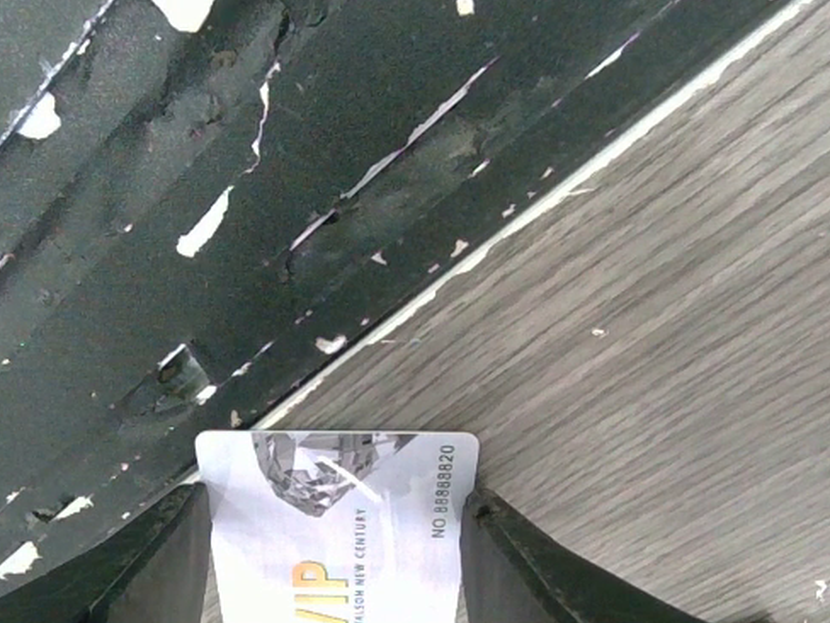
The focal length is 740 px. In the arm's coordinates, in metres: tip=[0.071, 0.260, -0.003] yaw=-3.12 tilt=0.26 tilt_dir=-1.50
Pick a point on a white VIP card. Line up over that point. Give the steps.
White VIP card: pixel (334, 501)
Spot straight below the gripper: (333, 501)
Error right in the picture: about 0.000 m
Error up in the picture: about 0.000 m
Picture right, in the arm's axes = (cos(yaw), sin(yaw)) = (cos(-3.12), sin(-3.12)) = (-1.000, -0.022)
Picture up, in the arm's axes = (-sin(yaw), cos(yaw)) = (0.022, -1.000)
Move = error right * picture right + error up * picture up = 0.000 * (-1.000, -0.022) + 0.000 * (0.022, -1.000) = (0.000, 0.000) m
Goal = tip + move = (0.071, 0.260) + (0.000, 0.000) = (0.071, 0.260) m
Length of the move = sqrt(0.000^2 + 0.000^2) = 0.000 m
Lined up before moving (within 0.02 m)? 0.000 < 0.02, so yes
